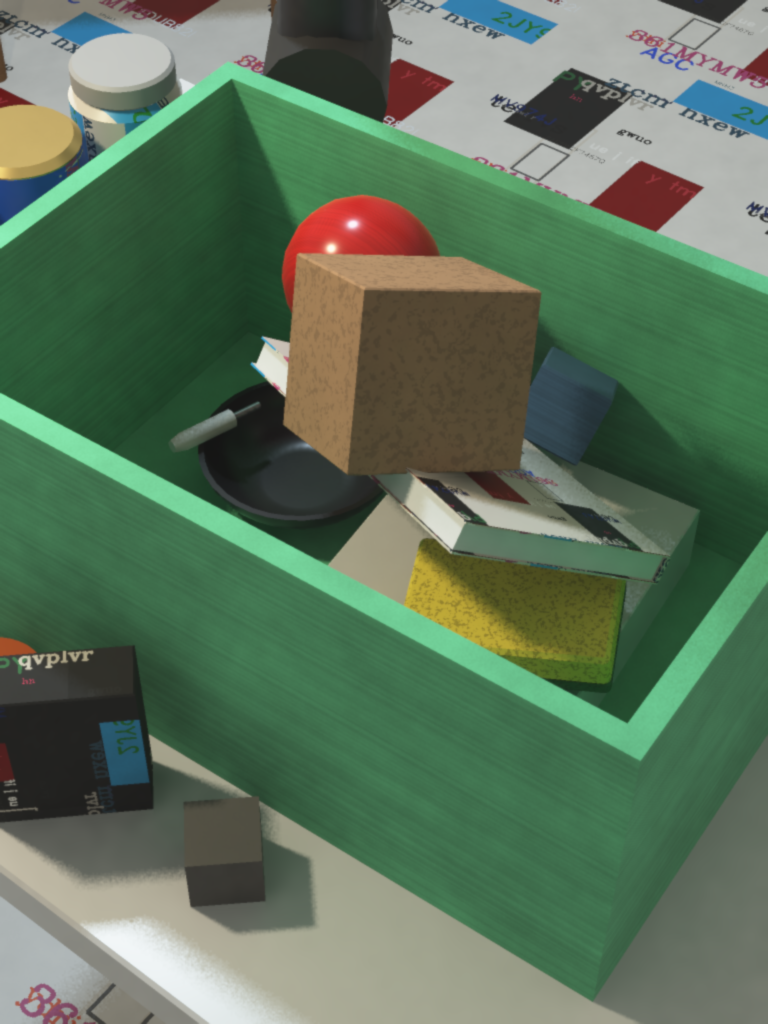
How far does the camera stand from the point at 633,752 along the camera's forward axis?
0.581 m

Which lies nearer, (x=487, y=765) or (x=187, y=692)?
(x=487, y=765)

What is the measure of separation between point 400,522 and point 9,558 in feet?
0.610

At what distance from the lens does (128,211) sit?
83.6 centimetres

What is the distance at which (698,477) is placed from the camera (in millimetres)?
843

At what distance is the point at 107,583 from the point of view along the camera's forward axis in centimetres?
72.5

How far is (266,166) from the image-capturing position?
887 millimetres

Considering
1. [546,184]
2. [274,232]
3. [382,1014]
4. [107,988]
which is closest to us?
[382,1014]

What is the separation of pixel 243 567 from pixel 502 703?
11.6 centimetres

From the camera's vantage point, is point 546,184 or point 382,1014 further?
point 546,184

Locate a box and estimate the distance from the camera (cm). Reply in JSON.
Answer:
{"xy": [410, 363], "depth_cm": 68.0}

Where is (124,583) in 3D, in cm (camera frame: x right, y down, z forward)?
(-10.8, 3.0, 71.6)

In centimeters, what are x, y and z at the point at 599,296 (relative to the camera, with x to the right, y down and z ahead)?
(10.1, -10.1, 80.7)

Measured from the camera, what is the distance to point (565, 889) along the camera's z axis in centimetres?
65.9

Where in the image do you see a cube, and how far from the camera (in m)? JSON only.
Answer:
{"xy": [567, 405], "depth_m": 0.805}

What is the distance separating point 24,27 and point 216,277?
157.3cm

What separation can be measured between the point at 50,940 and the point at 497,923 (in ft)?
2.558

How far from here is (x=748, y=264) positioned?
200.6cm

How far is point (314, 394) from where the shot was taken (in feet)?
2.340
